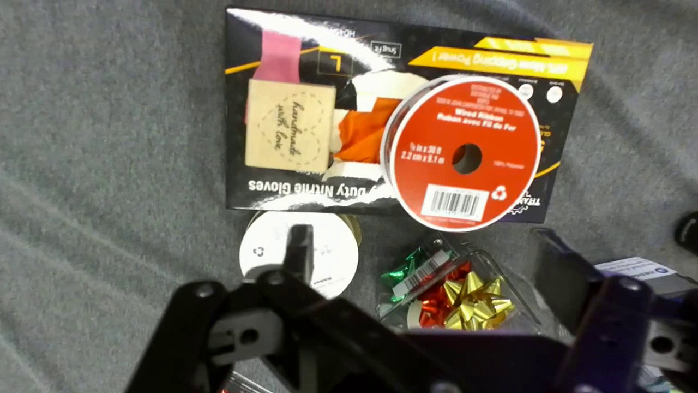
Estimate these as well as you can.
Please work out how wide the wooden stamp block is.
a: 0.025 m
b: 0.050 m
b
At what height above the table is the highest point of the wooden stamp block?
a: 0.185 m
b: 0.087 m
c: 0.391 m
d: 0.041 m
b
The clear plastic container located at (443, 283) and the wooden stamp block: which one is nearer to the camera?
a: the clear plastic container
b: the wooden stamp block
b
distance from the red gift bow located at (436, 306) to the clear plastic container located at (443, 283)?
0.018 m
